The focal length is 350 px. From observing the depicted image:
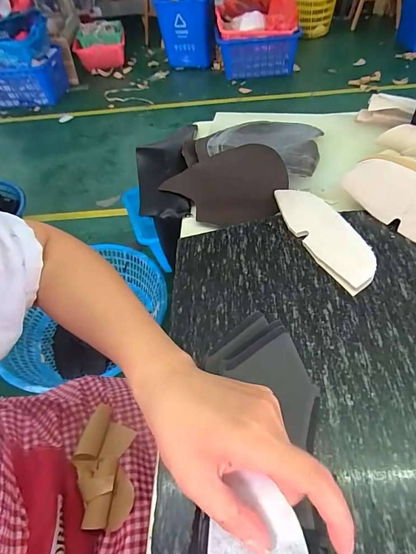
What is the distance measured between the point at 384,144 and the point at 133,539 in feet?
1.755

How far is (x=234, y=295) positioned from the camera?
13.95 inches

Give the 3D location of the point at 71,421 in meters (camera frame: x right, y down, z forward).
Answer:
(-0.164, 0.175, 0.454)

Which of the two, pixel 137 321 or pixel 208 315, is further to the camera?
pixel 208 315

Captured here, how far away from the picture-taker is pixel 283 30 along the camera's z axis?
2232mm

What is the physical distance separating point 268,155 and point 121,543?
1.505 ft

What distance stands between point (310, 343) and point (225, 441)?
14.1 centimetres

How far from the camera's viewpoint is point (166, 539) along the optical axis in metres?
0.241

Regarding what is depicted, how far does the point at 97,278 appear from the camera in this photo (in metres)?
0.326

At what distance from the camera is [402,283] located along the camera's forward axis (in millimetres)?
335

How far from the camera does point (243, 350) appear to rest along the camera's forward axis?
11.70 inches

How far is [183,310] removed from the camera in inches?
13.80

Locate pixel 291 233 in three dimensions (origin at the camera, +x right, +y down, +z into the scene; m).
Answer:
(0.099, -0.053, 0.395)

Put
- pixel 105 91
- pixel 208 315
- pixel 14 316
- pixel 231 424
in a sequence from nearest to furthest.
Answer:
1. pixel 231 424
2. pixel 14 316
3. pixel 208 315
4. pixel 105 91

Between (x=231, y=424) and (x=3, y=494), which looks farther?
(x=3, y=494)

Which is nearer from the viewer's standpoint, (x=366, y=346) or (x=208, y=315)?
(x=366, y=346)

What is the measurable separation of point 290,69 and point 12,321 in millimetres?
2798

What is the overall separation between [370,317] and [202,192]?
0.858 feet

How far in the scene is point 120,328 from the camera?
0.963 ft

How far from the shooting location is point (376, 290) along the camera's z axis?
1.098 feet

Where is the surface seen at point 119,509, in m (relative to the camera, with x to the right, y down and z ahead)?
(-0.084, 0.228, 0.368)

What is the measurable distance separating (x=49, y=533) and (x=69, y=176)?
1.996 meters

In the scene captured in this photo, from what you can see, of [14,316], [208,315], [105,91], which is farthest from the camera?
[105,91]
